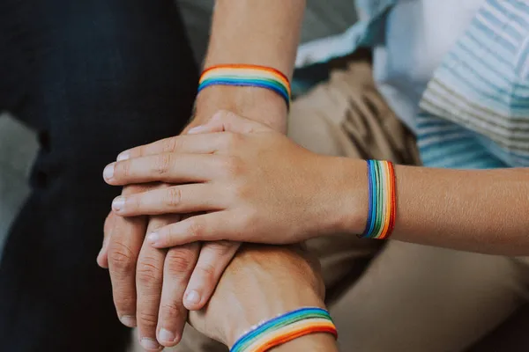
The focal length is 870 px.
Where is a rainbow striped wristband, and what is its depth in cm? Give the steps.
Pixel: (247, 78)
Edge pixels: (202, 73), (289, 84)
Size in the image = sqrt((289 - 202)^2 + (84 - 73)^2) = 88 px
Actual size: about 6.2 cm
Depth = focal length * actual size / size in the image = 870 * 6.2 / 88 = 61.3 cm
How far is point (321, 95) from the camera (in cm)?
71.6
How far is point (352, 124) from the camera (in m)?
0.691
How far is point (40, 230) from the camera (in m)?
0.652
